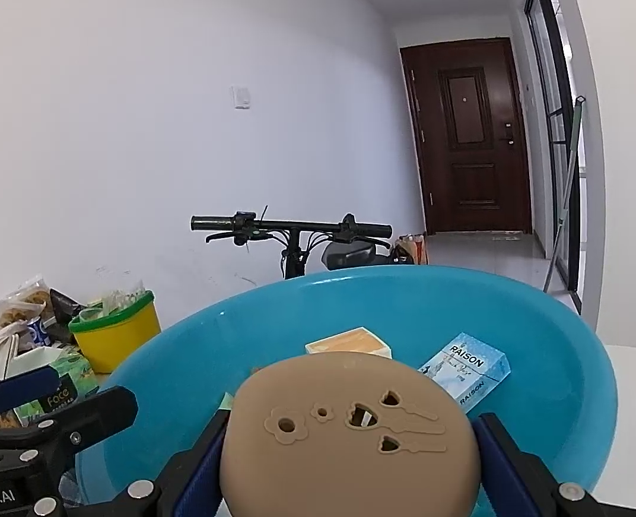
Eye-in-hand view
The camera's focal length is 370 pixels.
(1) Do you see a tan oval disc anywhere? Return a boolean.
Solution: true
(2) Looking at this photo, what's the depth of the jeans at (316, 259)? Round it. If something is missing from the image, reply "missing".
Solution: missing
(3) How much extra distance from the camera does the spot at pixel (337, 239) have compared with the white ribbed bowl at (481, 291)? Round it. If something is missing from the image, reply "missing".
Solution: missing
